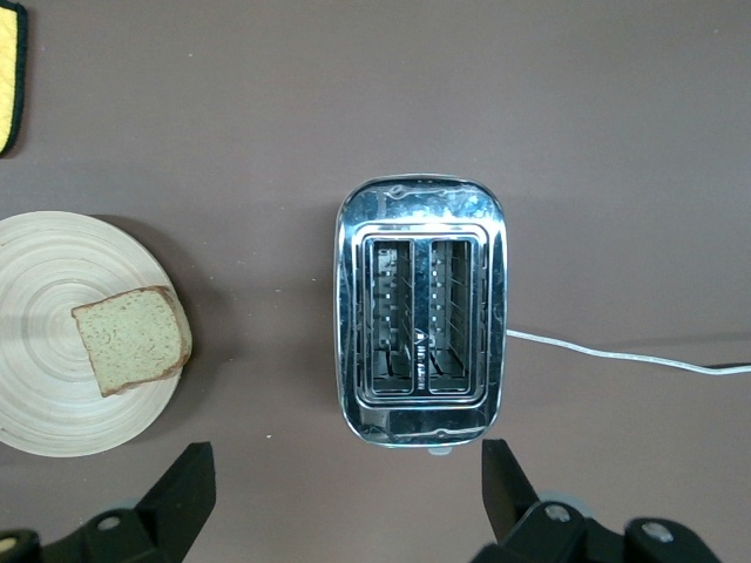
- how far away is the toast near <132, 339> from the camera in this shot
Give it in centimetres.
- Maybe 54.0 centimetres.
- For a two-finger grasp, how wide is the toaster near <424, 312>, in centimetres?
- Roughly 15.4 centimetres.
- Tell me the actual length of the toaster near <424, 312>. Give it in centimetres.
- 24.9 centimetres.
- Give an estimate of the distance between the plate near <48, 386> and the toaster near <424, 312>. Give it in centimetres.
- Straight line: 50.3 centimetres.
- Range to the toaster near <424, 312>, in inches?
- It's about 16.0 inches away.
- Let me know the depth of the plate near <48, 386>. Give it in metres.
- About 0.575 metres.
